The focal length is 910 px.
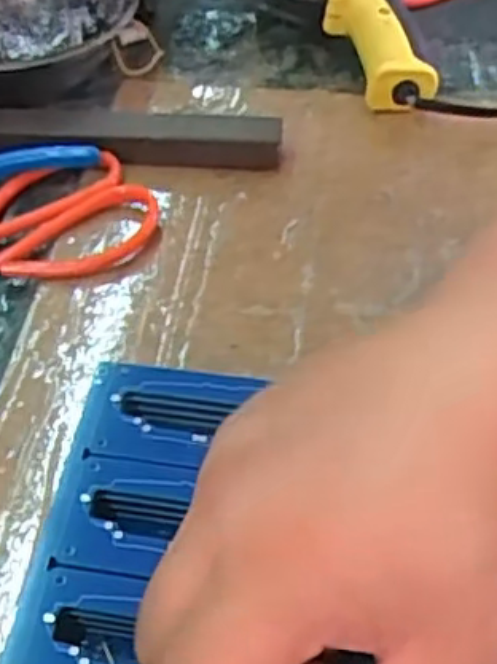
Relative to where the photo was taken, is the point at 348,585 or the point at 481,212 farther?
the point at 481,212

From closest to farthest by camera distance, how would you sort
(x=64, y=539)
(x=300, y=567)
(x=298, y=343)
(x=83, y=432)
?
(x=300, y=567) < (x=64, y=539) < (x=83, y=432) < (x=298, y=343)

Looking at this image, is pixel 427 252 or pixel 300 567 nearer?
pixel 300 567

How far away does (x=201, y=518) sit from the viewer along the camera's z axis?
204 millimetres

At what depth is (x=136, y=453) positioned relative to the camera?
29.3cm

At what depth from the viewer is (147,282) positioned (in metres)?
0.372

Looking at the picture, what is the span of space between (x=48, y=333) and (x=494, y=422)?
20.5 centimetres

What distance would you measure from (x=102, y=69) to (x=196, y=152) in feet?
0.332

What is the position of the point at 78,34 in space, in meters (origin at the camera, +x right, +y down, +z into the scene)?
(-0.087, -0.152, 0.472)

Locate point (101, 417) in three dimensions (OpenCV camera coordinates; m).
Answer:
(-0.050, 0.029, 0.302)

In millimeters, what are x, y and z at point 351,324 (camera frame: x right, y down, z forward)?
(40, -3, 360)

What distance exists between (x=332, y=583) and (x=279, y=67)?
0.355 meters

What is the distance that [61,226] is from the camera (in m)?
0.393

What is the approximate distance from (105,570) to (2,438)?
0.080 meters

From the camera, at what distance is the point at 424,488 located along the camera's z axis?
187 millimetres

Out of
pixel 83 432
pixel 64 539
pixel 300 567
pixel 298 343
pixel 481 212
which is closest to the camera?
pixel 300 567

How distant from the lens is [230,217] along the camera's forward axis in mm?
400

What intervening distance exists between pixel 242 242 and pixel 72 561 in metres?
0.171

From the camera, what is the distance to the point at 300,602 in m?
0.182

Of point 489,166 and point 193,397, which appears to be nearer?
point 193,397

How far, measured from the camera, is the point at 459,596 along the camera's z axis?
0.186 m

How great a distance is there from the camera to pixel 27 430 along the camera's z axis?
320 millimetres

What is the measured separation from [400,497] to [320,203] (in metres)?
0.240
